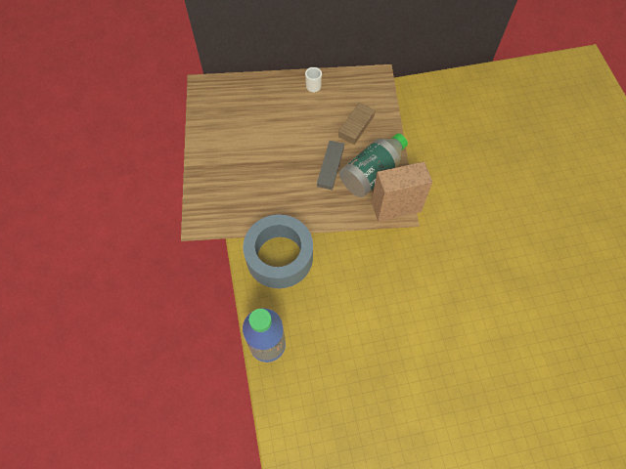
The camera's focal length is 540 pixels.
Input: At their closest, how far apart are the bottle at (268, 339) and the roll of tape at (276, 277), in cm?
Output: 7 cm
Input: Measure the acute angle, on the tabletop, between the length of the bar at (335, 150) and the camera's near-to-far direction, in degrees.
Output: 14 deg
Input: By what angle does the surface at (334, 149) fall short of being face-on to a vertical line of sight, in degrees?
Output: 0 deg
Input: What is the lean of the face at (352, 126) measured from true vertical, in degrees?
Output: 90 deg
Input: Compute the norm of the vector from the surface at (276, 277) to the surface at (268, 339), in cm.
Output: 13 cm
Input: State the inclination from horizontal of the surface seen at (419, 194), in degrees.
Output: 90 deg
